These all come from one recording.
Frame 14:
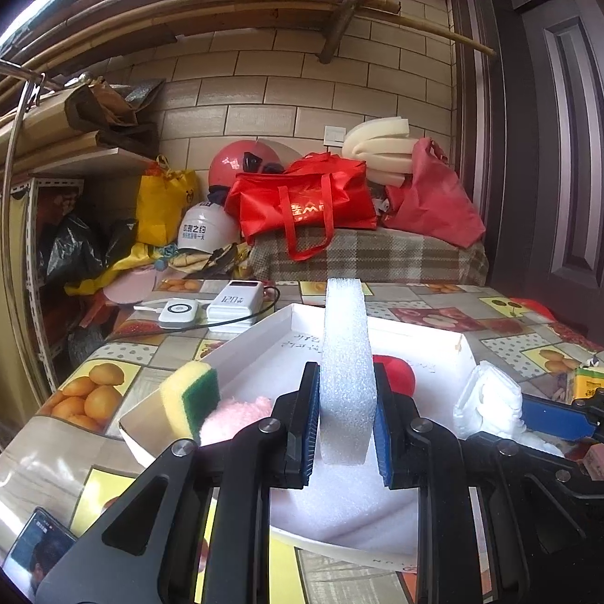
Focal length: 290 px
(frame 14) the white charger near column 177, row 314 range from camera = 386 mm.
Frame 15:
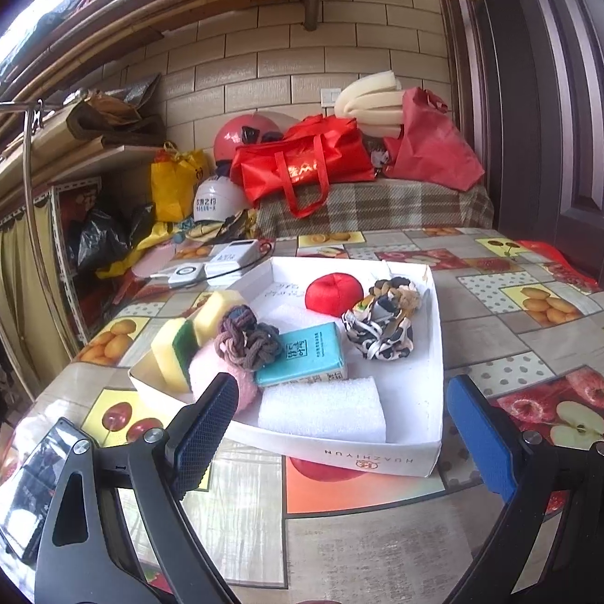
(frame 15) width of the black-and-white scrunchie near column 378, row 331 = 63 mm.
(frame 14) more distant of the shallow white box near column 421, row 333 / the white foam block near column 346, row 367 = The shallow white box.
